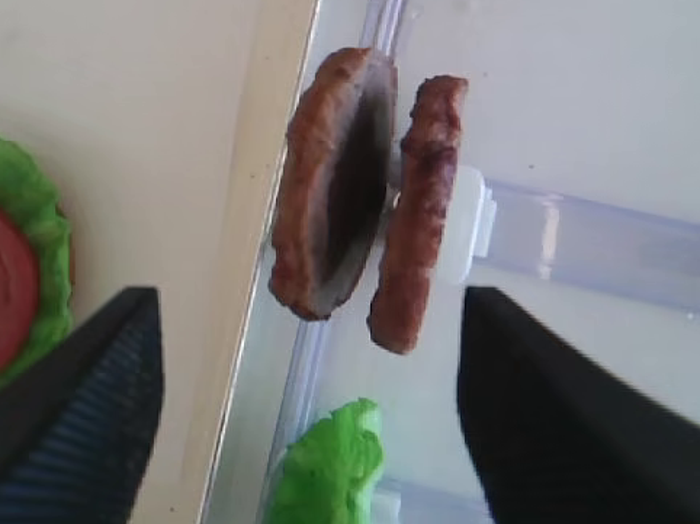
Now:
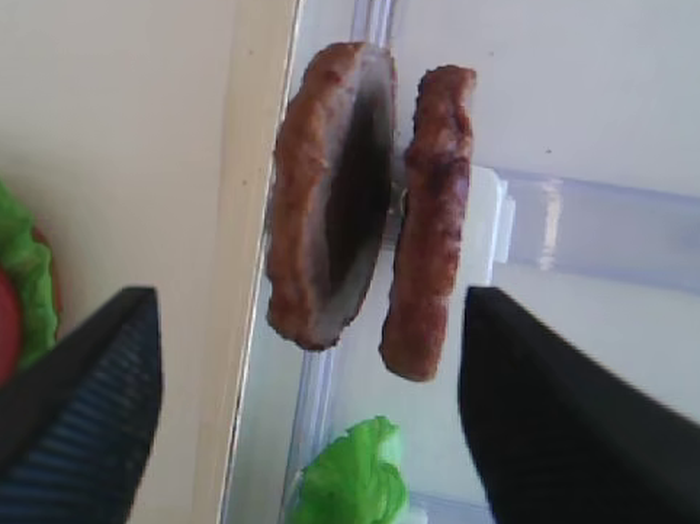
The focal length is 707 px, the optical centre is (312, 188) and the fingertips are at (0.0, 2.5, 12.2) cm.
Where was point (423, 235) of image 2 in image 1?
[412, 213]
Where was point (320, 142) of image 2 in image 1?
[328, 127]
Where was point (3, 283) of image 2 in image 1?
[25, 250]
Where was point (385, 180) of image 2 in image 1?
[381, 181]
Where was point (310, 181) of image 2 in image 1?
[318, 159]
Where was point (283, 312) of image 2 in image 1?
[284, 279]
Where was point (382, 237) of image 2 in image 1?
[375, 235]
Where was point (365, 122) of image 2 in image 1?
[367, 121]
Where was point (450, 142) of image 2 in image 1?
[441, 134]
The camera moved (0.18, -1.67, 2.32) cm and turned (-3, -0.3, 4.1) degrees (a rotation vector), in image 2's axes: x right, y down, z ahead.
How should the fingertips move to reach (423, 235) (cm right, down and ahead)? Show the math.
Same point in image 1: (412, 213)
Lens distortion: small
Corrected for the turn = (412, 213) rotated by (3, 0.3, -4.1) degrees = (416, 169)
Parallax in y = 169 - 235 = -66 px
Pixels from centre = 169 - 188 = -19 px
Depth = (focal length * move down - pixels from centre * move ahead) / parallax = (707 * (-1.67) - (-19) * 2.32) / (-66) = (-1180.69 - (-44.08)) / (-66) = -1136.61 / (-66) = 17.2 cm
Right of the camera = (x - centre x) * depth / focal length = (423 - 312) * 17.2 / 707 = 2.7 cm
Down from the camera = (y - centre y) * depth / focal length = (235 - 188) * 17.2 / 707 = 1.1 cm
Offset = (right, down, depth) - fingertips = (2.7, 1.1, 17.2) - (0.0, 2.5, 12.2) = (2.7, -1.4, 5.0) cm
If I closed now, would that point be between the fingertips? no
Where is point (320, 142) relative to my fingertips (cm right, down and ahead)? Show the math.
Same point in image 1: (328, 127)
Lens distortion: small
Corrected for the turn = (328, 127) rotated by (3, 0.3, -4.1) degrees = (326, 88)
Parallax in y = 88 - 142 = -54 px
Pixels from centre = 88 - 188 = -100 px
Depth = (focal length * move down - pixels from centre * move ahead) / parallax = (707 * (-1.67) - (-100) * 2.32) / (-54) = (-1180.69 - (-232)) / (-54) = -948.69 / (-54) = 17.6 cm
Right of the camera = (x - centre x) * depth / focal length = (320 - 312) * 17.6 / 707 = 0.2 cm
Down from the camera = (y - centre y) * depth / focal length = (142 - 188) * 17.6 / 707 = -1.1 cm
Offset = (right, down, depth) - fingertips = (0.2, -1.1, 17.6) - (0.0, 2.5, 12.2) = (0.2, -3.6, 5.4) cm
If I closed now, would that point be between the fingertips? no
